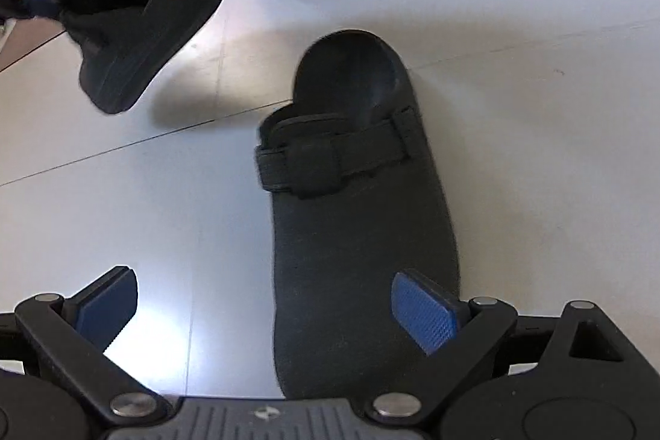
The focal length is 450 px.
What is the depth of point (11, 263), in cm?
47.6
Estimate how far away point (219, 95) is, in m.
0.44
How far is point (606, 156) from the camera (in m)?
0.25
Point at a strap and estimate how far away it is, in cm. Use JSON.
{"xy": [308, 166], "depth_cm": 24.1}
